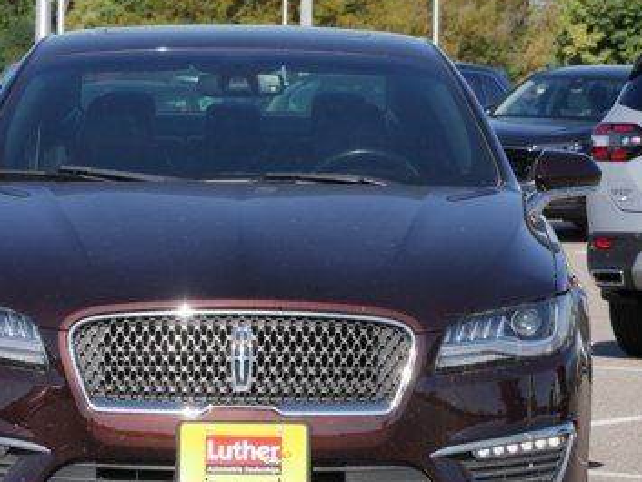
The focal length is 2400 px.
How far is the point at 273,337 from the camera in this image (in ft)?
20.5

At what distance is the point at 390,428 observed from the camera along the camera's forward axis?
6.23 meters

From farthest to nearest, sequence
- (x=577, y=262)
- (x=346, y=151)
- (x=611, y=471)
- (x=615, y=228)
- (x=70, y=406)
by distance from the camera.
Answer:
(x=577, y=262) > (x=615, y=228) > (x=611, y=471) > (x=346, y=151) > (x=70, y=406)

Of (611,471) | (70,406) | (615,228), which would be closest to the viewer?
(70,406)

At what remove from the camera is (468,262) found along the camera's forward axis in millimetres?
6578

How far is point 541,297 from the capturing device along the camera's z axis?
6.59 metres

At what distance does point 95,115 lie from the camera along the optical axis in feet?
25.4

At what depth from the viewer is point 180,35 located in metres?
8.30

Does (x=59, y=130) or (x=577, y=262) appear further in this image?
(x=577, y=262)

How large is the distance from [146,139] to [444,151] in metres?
0.95

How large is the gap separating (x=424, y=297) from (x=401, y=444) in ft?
1.33

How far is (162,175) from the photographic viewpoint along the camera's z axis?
7457 mm

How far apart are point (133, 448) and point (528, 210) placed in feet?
5.69

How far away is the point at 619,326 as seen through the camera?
13.4m

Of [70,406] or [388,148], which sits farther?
[388,148]

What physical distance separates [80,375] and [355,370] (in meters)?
0.72

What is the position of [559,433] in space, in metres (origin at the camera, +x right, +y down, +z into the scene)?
(0.65, 0.52, 6.52)

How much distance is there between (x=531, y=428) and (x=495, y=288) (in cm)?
39

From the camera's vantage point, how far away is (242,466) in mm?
6179

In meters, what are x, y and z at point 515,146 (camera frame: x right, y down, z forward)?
(1.86, -0.90, 23.00)

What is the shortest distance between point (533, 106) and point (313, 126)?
1724 centimetres

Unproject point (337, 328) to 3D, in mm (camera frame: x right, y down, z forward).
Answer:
(43, 228, 6278)

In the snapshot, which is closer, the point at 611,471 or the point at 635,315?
the point at 611,471
